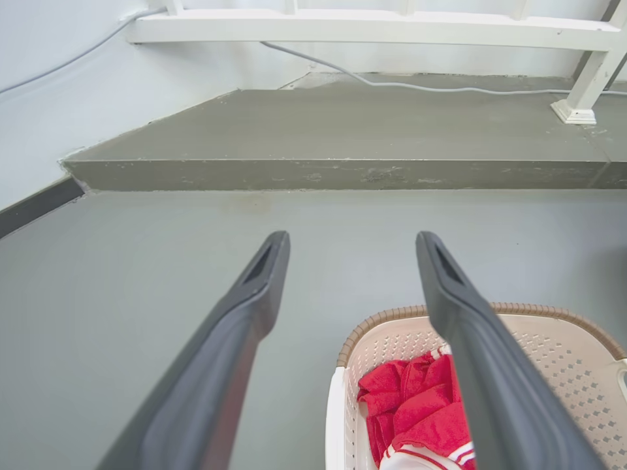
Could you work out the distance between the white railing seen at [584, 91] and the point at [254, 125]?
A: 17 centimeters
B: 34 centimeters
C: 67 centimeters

C

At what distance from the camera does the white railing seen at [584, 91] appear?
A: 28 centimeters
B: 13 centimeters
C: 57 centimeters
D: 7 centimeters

C

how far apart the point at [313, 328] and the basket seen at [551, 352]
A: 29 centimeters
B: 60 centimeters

A

